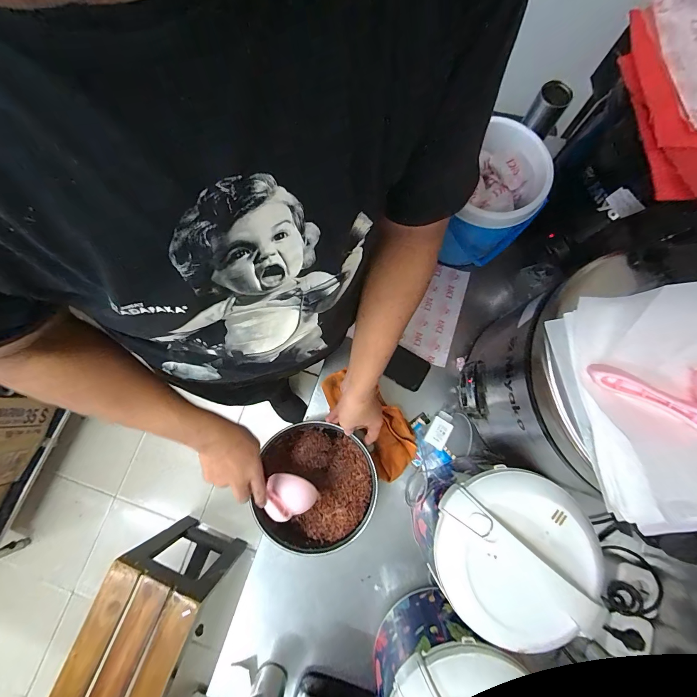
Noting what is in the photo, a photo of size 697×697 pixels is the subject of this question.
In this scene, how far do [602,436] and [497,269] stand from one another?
1.881 ft

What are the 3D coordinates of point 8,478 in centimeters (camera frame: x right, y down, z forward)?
(-123.2, 47.1, 119.0)

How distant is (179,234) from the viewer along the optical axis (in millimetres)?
200

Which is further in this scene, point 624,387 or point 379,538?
point 379,538

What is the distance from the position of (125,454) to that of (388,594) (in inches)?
51.11

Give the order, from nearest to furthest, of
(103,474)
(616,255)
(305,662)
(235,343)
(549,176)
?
(235,343) → (616,255) → (549,176) → (305,662) → (103,474)

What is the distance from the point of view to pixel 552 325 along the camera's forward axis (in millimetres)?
426

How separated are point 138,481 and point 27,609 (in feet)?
1.916

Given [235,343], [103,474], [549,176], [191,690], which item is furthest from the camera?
[103,474]

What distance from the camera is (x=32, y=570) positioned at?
4.346ft

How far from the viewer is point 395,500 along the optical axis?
72.9cm

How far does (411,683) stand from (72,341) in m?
0.638

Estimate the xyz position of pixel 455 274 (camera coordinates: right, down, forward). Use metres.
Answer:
(0.264, -0.183, 0.812)

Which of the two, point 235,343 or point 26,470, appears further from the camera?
point 26,470

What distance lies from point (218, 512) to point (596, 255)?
5.151ft

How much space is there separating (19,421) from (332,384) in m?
1.237

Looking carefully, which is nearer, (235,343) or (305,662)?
(235,343)

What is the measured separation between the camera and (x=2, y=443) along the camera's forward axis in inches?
45.24

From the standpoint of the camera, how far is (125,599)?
970mm

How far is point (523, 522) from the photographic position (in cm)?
49.6

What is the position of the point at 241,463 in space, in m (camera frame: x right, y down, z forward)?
(-0.166, 0.177, 0.508)

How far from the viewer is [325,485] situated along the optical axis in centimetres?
67.0

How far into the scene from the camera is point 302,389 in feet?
4.974
